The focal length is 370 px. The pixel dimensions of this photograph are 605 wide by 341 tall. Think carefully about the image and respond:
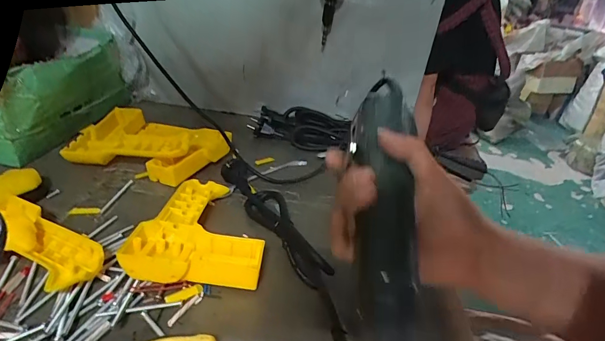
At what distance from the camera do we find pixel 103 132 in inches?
20.02

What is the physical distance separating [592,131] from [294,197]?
2410mm

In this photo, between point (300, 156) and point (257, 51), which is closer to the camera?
point (300, 156)

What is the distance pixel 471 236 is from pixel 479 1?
82.3 centimetres

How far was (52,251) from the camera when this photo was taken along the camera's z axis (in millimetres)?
322

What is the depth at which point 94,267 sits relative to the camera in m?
0.311

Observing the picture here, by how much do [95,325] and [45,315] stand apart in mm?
41

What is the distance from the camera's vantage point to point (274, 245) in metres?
0.370

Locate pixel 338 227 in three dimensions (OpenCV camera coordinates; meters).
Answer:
(0.025, 0.039, 0.252)

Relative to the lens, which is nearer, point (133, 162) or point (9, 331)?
point (9, 331)

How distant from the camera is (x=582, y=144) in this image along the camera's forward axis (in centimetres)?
216.2

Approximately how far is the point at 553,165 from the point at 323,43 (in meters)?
2.216

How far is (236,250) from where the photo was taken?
13.68 inches

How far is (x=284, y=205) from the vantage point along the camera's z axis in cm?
43.7

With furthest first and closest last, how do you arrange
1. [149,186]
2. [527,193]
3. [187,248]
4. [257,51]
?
[527,193], [257,51], [149,186], [187,248]

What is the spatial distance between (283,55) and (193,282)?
0.429 meters

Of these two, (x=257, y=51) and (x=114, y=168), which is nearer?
(x=114, y=168)

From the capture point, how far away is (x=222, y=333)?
0.290m

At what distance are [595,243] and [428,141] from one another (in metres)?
1.186

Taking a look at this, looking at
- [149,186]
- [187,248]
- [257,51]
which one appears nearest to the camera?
[187,248]

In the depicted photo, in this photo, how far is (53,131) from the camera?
488 mm

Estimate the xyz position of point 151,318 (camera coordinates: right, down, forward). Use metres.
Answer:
(-0.118, 0.116, 0.290)

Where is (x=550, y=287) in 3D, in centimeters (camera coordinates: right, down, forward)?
(16.6, 7.8, 24.8)
